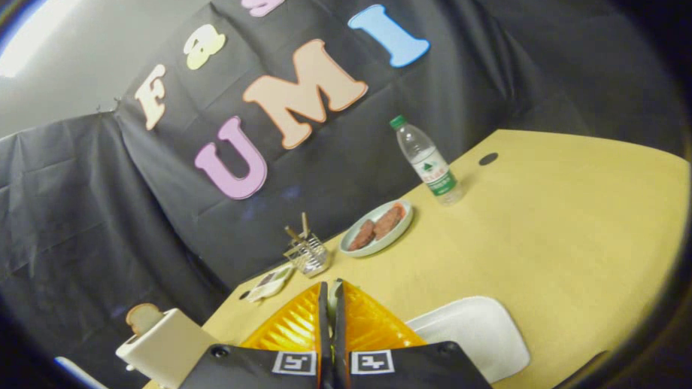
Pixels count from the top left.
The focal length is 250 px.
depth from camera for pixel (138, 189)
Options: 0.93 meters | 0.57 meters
0.93 meters
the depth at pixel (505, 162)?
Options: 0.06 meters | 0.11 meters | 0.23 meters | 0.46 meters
0.46 meters
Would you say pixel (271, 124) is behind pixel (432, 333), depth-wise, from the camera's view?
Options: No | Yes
Yes
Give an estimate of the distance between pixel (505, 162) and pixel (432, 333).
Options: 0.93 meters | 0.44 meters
0.44 meters
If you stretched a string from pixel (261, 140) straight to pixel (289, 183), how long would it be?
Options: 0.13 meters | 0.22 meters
0.22 meters
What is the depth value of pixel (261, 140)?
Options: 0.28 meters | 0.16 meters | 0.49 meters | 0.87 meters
0.87 meters
